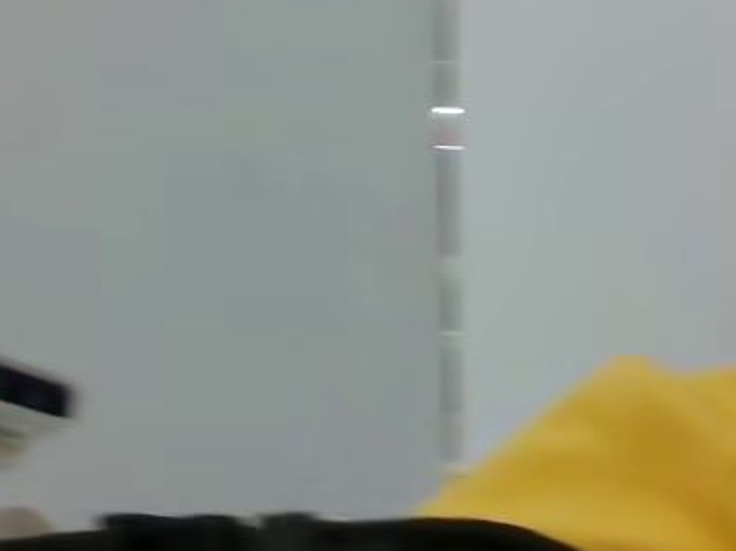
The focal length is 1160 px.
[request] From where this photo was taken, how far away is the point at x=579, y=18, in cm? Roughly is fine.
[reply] 81cm
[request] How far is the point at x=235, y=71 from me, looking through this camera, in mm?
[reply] 863mm
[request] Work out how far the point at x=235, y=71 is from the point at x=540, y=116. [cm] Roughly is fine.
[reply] 23cm
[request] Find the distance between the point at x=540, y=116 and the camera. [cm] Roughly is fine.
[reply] 85cm
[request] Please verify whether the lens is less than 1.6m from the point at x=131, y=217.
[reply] Yes
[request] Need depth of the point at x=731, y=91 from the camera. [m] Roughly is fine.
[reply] 0.69m
